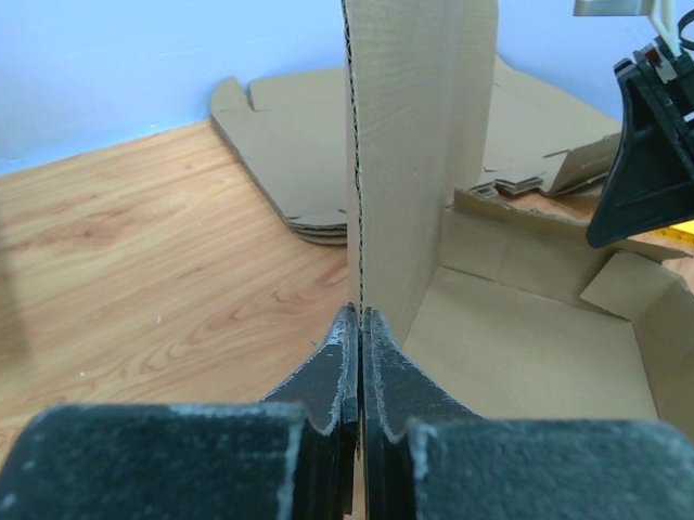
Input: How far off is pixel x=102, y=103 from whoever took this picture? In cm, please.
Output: 55.5 cm.
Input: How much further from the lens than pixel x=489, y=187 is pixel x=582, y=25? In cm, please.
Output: 21.5 cm.
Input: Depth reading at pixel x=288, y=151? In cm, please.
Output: 56.7 cm.
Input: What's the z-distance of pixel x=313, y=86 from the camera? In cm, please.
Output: 69.9 cm.
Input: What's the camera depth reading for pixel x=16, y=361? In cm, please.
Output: 33.9 cm.
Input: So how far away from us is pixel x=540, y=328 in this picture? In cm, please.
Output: 35.8 cm.
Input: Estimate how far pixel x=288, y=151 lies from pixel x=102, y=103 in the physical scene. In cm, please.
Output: 22.1 cm.
